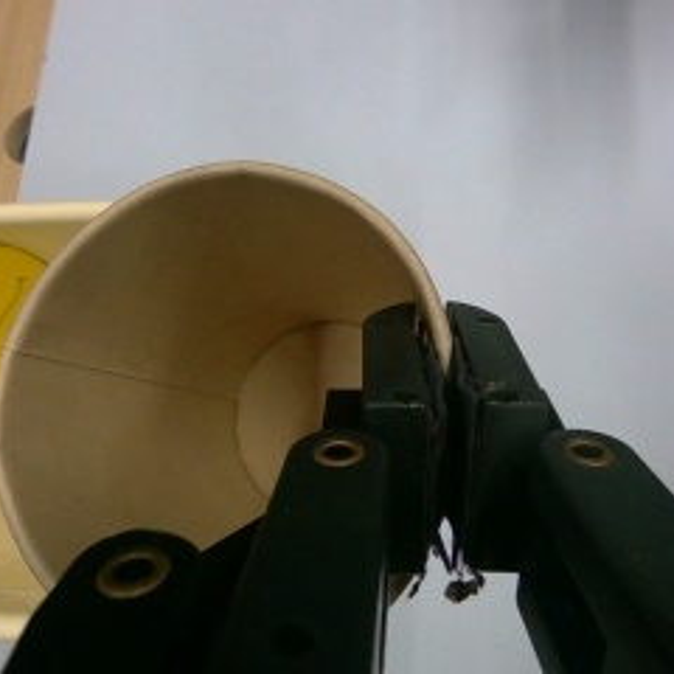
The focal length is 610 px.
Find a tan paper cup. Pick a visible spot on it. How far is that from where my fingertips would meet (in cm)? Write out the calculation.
Where the fingertips would meet: pixel (422, 377), depth ~ 11.4 cm
Tan paper cup: pixel (186, 341), depth ~ 16.6 cm
Ahead = object depth - fingertip depth = 16.6 - 11.4 = 5.2 cm
Right of the fingertips ~ -6.0 cm
Down from the fingertips ~ -0.6 cm
Straight-line distance = sqrt(ahead**2 + right**2 + down**2) = sqrt(5.2**2 + (-6.0)**2 + (-0.6)**2) = 8.0 cm
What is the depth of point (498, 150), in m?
0.377
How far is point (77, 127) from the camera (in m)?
0.430
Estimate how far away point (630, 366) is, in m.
0.334
